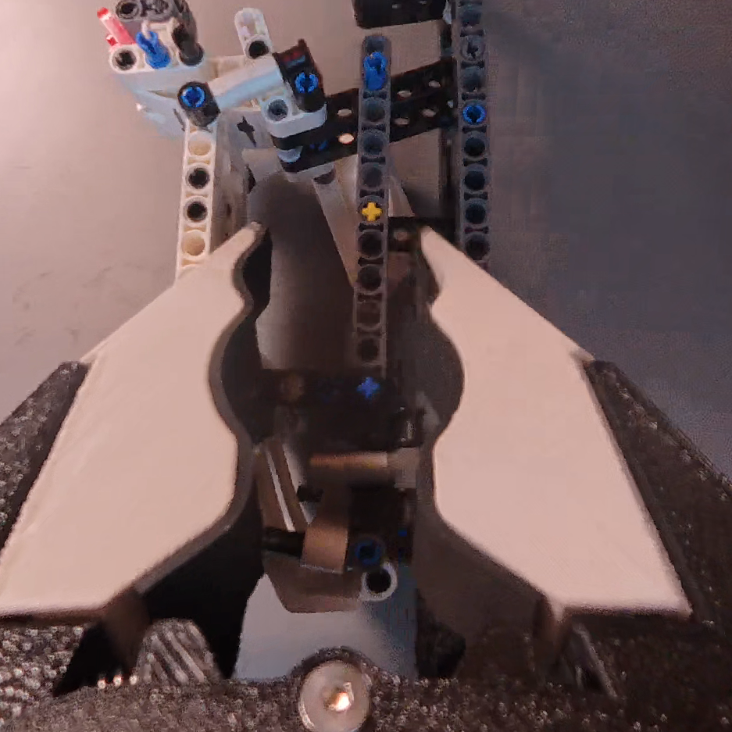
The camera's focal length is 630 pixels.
Between the lego model @ 366,120 and the surface at 280,351, which is nearer the lens?
The lego model @ 366,120
Distance of the surface at 21,652 from the lens?
6.2 centimeters
Of the two, the surface at 326,5 and the surface at 594,488, which one is farther back?
The surface at 326,5
How much further from the lens than the surface at 117,576 is the surface at 585,390?
2.4 centimeters
Say the depth of the surface at 186,325.
10.2 centimeters
